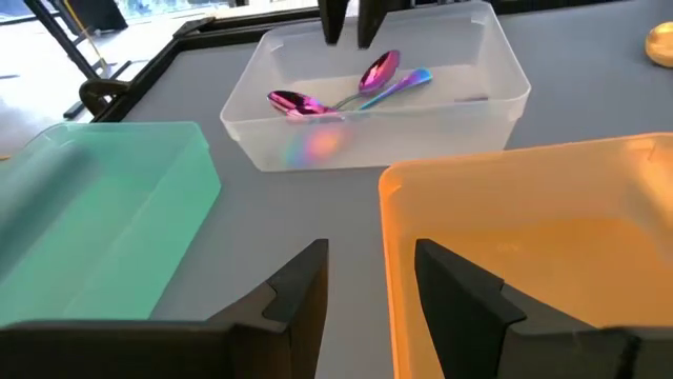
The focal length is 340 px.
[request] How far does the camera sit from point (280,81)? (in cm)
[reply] Approx. 42.3cm
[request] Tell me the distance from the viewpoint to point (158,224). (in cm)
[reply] Approx. 25.3cm
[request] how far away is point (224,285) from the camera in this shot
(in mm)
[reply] Approx. 267mm
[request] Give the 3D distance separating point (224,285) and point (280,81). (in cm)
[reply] Approx. 26.3cm
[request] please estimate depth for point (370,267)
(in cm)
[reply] Approx. 25.6cm
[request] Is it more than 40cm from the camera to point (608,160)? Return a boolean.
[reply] False
